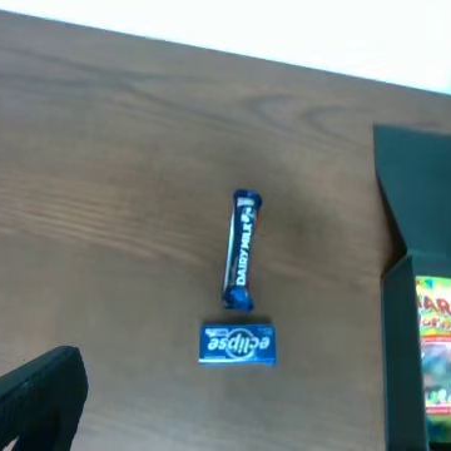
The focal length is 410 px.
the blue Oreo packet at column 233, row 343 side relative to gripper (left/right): Left
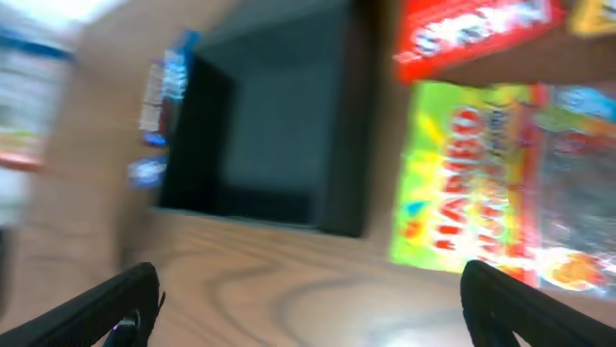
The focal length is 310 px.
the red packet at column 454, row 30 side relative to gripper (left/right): Right
